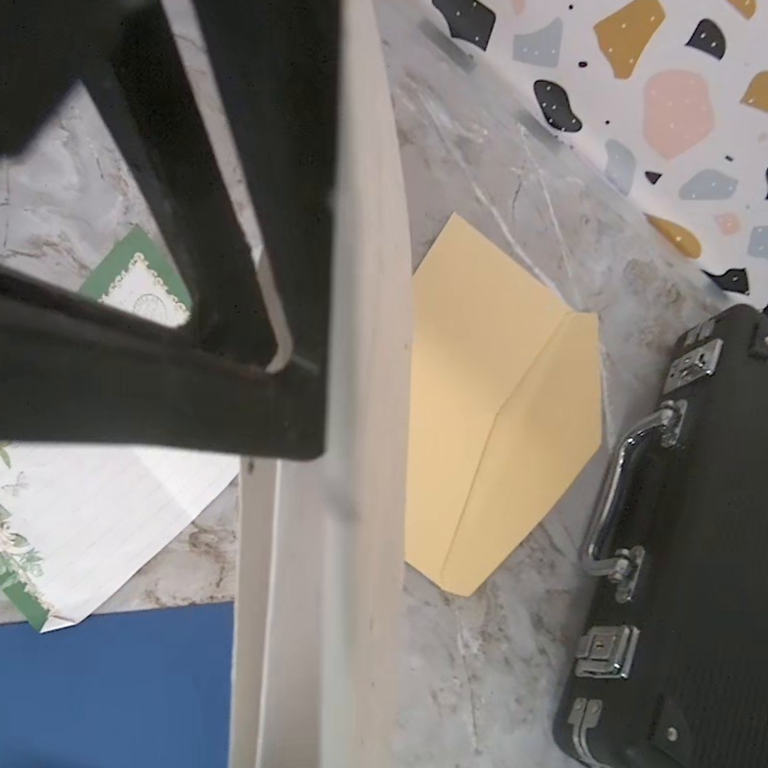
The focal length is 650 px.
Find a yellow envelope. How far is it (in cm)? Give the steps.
Location: (503, 348)
Opposite edges: (500, 564), (510, 258)
Size in pixels = sqrt((510 - 500)**2 + (564 - 258)**2) = 306 px
Actual size ~ 20.6 cm
Distance = focal length * actual size / size in pixels = 650 * 20.6 / 306 = 43.8 cm
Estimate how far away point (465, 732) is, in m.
0.361
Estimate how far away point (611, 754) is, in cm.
32.6
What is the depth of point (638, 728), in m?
0.324
